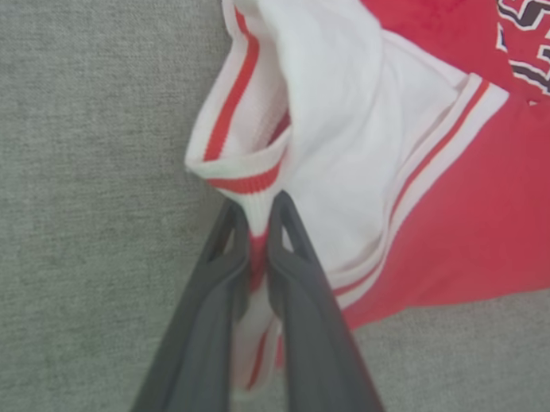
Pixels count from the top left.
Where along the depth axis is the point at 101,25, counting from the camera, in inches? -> 5.4 in
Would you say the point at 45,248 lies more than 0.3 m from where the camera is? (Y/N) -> N
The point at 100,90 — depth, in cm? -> 13.4 cm
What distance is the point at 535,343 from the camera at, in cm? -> 18.3 cm
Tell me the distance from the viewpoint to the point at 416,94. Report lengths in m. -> 0.140 m
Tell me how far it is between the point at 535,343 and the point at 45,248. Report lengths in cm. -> 20.9 cm
